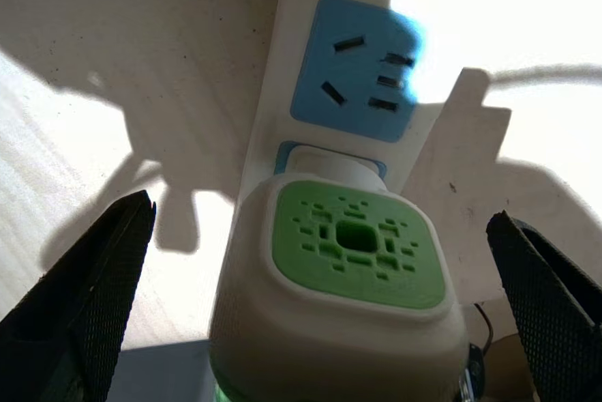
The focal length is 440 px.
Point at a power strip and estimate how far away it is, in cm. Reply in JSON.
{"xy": [340, 106], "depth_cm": 13.0}
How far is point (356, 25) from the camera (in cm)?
11.7
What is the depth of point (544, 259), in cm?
9.8
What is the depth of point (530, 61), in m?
0.149
